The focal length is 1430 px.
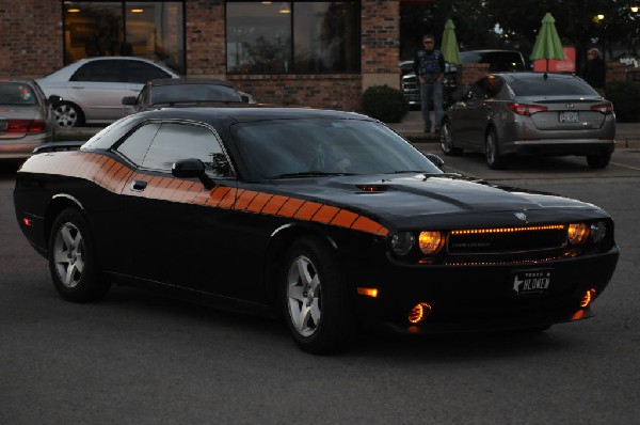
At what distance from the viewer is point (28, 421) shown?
624 cm

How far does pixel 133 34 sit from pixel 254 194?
24783mm

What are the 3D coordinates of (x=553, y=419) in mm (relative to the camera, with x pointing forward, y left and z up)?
(6227, -1011, -896)

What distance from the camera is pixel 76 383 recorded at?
701 cm

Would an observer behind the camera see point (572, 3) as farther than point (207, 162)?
Yes

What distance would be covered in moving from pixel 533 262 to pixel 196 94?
14.4 metres

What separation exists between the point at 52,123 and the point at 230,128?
1272 cm

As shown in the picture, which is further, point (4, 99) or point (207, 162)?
point (4, 99)

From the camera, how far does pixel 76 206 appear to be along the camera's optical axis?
9.75m

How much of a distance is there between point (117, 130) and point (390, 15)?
23284mm

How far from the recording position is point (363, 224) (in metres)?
7.41

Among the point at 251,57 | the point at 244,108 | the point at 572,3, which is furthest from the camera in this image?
the point at 572,3

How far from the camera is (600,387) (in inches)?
271

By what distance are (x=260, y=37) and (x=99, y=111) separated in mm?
5837

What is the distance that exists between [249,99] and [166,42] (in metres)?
9.81

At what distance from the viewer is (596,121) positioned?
21.2 m

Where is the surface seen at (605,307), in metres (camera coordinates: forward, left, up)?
(9.38, -1.87, -0.62)

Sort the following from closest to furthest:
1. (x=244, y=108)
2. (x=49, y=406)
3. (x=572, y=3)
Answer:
(x=49, y=406) < (x=244, y=108) < (x=572, y=3)

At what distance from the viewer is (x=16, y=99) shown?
21.1 meters

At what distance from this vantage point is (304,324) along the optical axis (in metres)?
7.76

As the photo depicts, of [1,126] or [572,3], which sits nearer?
[1,126]

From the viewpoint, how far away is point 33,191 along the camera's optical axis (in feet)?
33.7

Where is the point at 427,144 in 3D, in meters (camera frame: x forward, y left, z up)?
(26.45, -1.98, 1.25)
